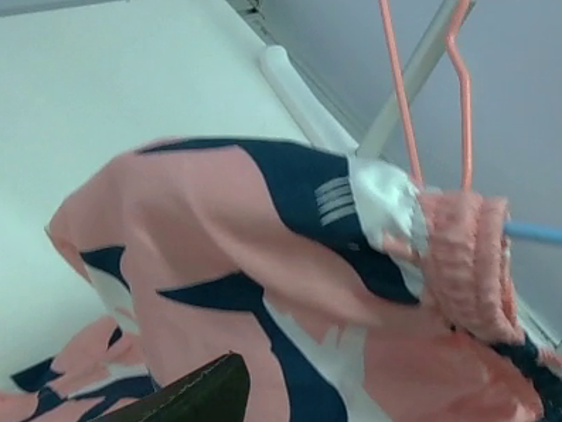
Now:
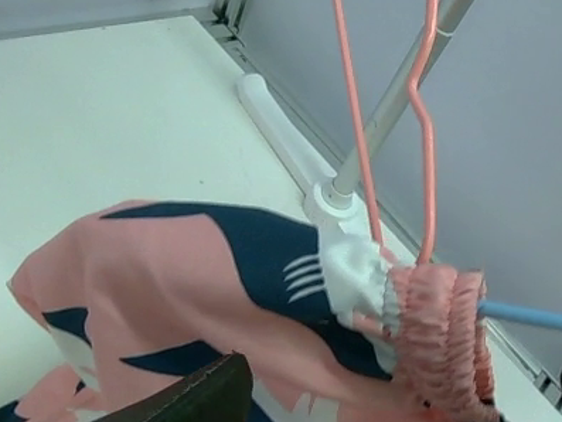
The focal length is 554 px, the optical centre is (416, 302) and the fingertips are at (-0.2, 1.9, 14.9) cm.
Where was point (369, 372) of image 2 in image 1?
[397, 298]
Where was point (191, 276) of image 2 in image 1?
[227, 204]
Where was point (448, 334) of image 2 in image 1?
[474, 252]
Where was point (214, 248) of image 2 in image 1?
[248, 177]
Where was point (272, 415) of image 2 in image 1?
[302, 347]
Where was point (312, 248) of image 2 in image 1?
[342, 172]
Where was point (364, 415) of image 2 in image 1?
[391, 342]
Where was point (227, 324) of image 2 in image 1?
[261, 253]
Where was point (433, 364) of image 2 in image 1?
[460, 282]
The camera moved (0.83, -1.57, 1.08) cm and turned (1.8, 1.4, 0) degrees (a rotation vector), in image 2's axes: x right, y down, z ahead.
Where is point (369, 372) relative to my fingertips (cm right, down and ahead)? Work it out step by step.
Match in image 1: (397, 298)
Lens distortion: small
With the camera's turn undone = (397, 298) rotated by (-1.8, -1.4, 0) degrees = (383, 315)
Disparity in y = 315 − 372 = -57 px
Pixels from centre = 315 − 302 = 13 px
Depth = (focal length × move down − pixels from centre × move ahead) ÷ disparity = (554 × (-1.57) − 13 × 1.08) ÷ (-57) = (-869.78 − 14.04) ÷ (-57) = -883.82 ÷ (-57) = 15.5 cm
Right of the camera = (x − centre x) × depth ÷ focal length = (369 − 416) × 15.5 ÷ 554 = -1.3 cm
Down from the camera = (y − centre y) × depth ÷ focal length = (372 − 302) × 15.5 ÷ 554 = 2.0 cm
From the fingertips = (right, down, depth) − fingertips = (-1.3, 2.0, 15.5) − (-0.2, 1.9, 14.9) = (-1.1, 0.1, 0.6) cm
Between the fingers? yes
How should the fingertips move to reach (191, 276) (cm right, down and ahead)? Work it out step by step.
Match in image 1: (227, 204)
Lens distortion: small
With the camera's turn undone = (227, 204) rotated by (-1.8, -1.4, 0) degrees = (213, 221)
Disparity in y = 221 − 276 = -55 px
Pixels from centre = 221 − 302 = -81 px
Depth = (focal length × move down − pixels from centre × move ahead) ÷ disparity = (554 × (-1.57) − (-81) × 1.08) ÷ (-55) = (-869.78 − (-87.48)) ÷ (-55) = -782.3 ÷ (-55) = 14.2 cm
Right of the camera = (x − centre x) × depth ÷ focal length = (191 − 416) × 14.2 ÷ 554 = -5.8 cm
Down from the camera = (y − centre y) × depth ÷ focal length = (276 − 302) × 14.2 ÷ 554 = -0.7 cm
From the fingertips = (right, down, depth) − fingertips = (-5.8, -0.7, 14.2) − (-0.2, 1.9, 14.9) = (-5.6, -2.6, -0.7) cm
Between the fingers? no
